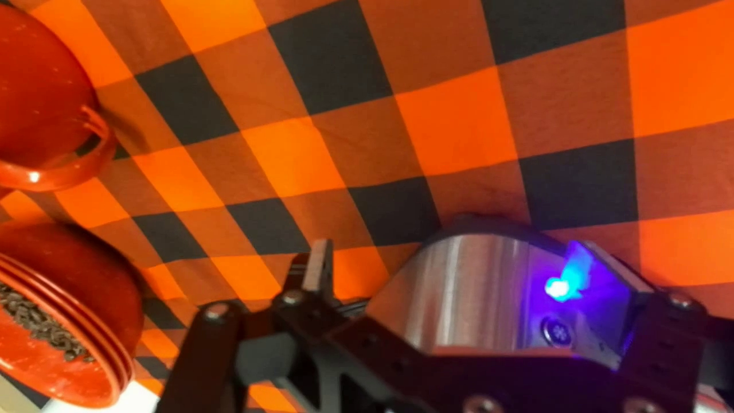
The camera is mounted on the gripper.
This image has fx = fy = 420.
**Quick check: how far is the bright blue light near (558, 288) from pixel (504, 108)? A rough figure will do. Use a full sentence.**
The bright blue light near (558, 288) and pixel (504, 108) sit about 3 inches from each other.

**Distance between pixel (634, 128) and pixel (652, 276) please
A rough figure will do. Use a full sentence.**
The distance of pixel (634, 128) from pixel (652, 276) is about 3 inches.

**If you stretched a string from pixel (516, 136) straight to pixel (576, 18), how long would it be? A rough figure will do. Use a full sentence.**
The distance of pixel (516, 136) from pixel (576, 18) is about 2 inches.

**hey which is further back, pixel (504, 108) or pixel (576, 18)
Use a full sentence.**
Between pixel (504, 108) and pixel (576, 18), the greater distance from the camera belongs to pixel (504, 108).

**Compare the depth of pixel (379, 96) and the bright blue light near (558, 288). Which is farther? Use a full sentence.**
Checking pixel (379, 96) against the bright blue light near (558, 288), the farther from the camera turns out to be pixel (379, 96).

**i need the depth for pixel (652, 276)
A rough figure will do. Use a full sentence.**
The camera sees pixel (652, 276) at a depth of 7 inches.

